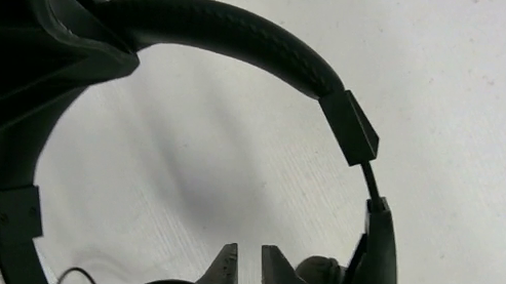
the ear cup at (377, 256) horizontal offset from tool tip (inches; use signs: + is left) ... -1.8
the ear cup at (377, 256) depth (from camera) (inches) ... 5.6
